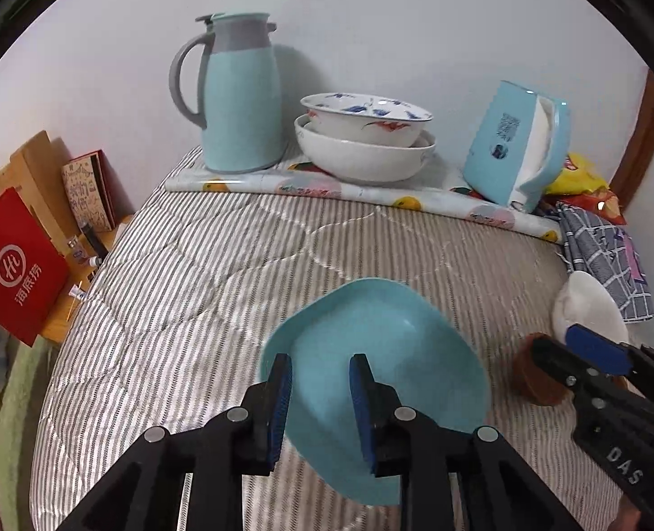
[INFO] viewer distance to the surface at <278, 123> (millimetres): 360
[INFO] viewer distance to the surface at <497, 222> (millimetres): 323
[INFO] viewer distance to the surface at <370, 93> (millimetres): 398
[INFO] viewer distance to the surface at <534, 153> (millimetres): 274
